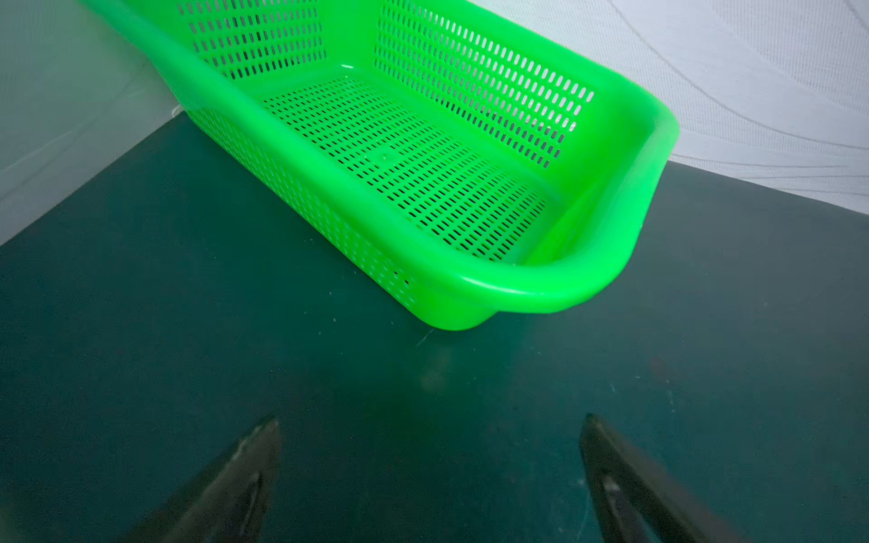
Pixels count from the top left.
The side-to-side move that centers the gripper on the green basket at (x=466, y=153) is 41 mm to the right.
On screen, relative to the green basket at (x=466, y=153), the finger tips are lower.
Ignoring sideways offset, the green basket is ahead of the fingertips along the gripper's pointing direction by 268 mm.
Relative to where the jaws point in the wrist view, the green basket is 41 mm up.
